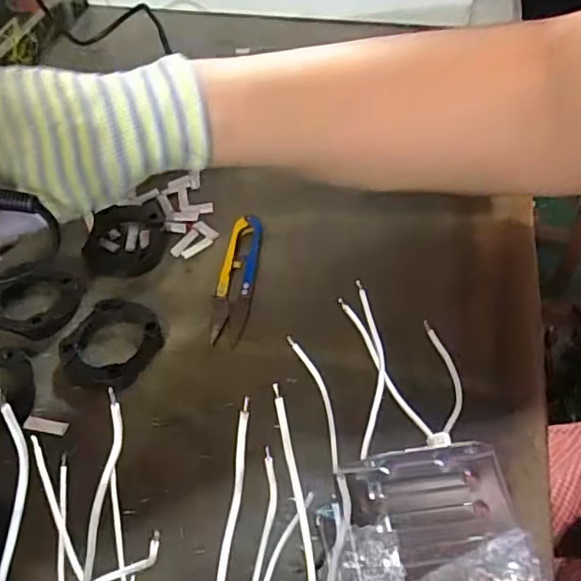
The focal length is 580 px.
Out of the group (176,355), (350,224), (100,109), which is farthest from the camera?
(350,224)

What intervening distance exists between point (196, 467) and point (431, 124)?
0.691 ft

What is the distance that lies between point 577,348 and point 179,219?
1.074m

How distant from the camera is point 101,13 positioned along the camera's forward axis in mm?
635

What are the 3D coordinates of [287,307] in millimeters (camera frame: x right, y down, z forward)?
(-3, 10, 352)

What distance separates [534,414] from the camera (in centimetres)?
29.4

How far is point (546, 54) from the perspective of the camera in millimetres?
296

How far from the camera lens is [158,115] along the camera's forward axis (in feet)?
0.880

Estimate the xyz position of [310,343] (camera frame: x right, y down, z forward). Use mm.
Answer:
(10, 29, 327)

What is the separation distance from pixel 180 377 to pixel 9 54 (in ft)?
1.254

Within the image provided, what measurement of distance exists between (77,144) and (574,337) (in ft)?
3.979

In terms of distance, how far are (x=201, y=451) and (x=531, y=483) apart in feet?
0.503

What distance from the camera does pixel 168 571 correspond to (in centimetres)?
25.1

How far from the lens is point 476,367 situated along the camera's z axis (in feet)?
1.036

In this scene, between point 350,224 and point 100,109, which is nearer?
point 100,109

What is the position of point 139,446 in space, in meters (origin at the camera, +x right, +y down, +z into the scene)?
(-0.078, 0.079, 0.291)

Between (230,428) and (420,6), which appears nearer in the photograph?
(230,428)

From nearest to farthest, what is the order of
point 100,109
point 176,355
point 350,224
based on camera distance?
1. point 100,109
2. point 176,355
3. point 350,224

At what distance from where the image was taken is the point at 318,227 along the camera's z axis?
1.325ft

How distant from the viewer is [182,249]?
1.257 ft

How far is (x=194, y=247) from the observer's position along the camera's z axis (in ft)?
1.263

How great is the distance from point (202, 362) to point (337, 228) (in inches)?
5.56
